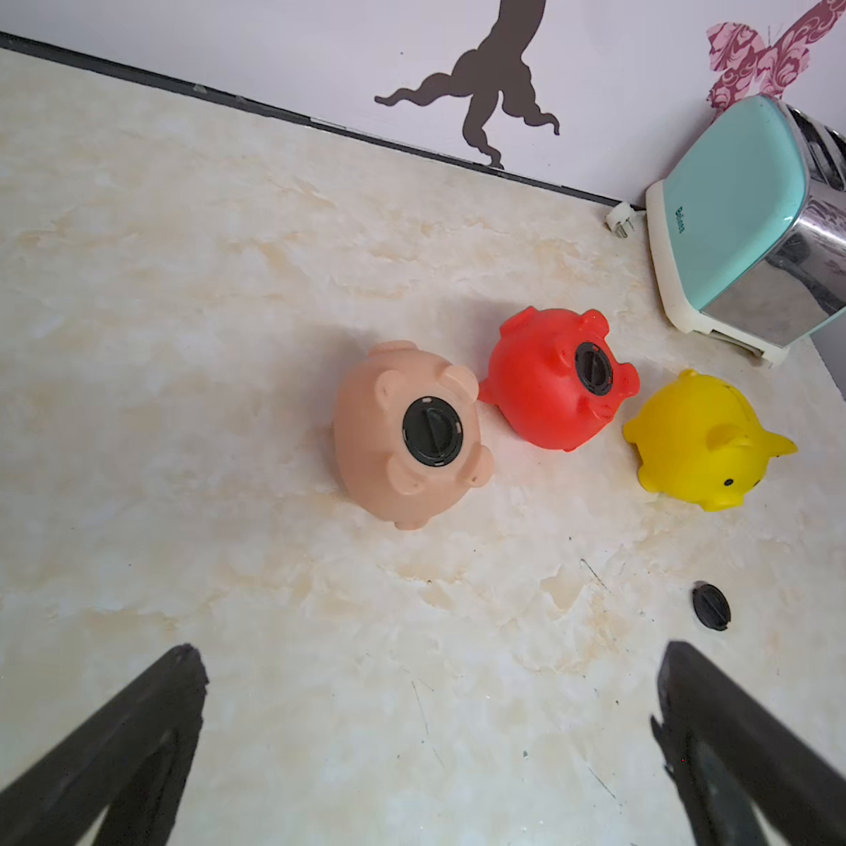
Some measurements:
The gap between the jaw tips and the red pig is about 11.8 inches.
